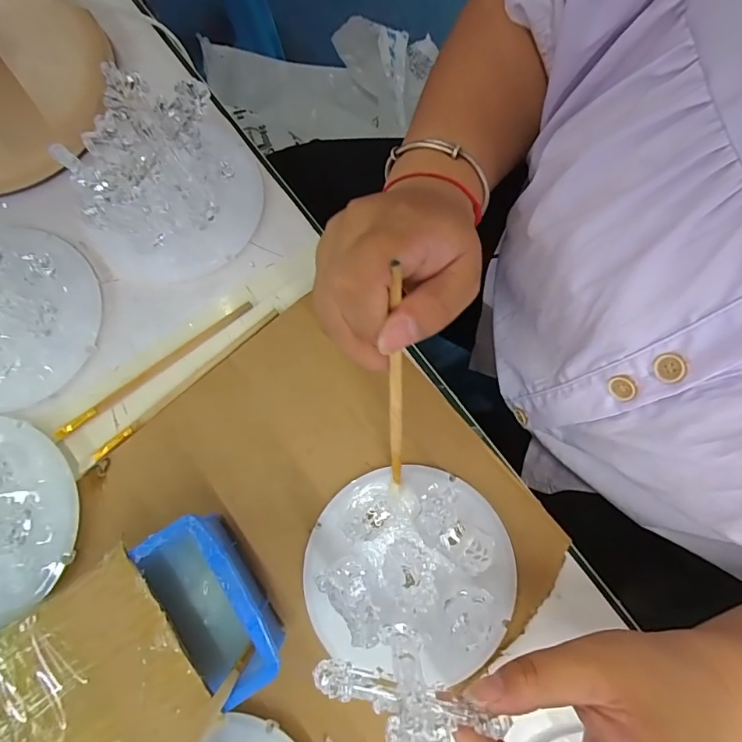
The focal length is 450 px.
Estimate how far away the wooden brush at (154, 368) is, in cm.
31.2
